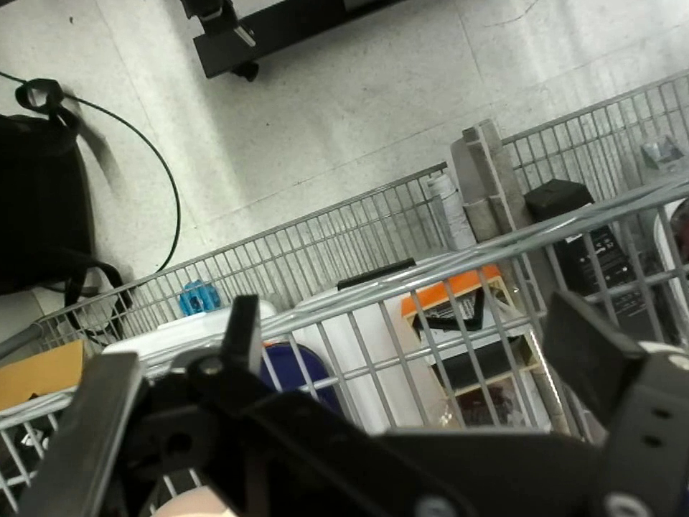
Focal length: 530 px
Input: Tell me how far into the scene point (59, 472) sits, measured from the camera. Use a full sentence.
Output: The camera is separated from point (59, 472) by 8.1cm.
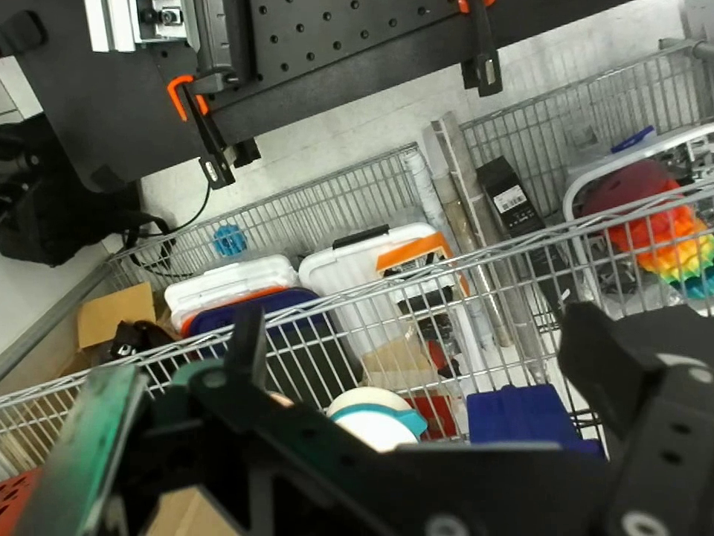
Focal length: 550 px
Input: Tell me how far into the scene point (91, 193) sits, measured from the camera. Use a full sentence.
Output: The camera is separated from point (91, 193) by 110.4cm.
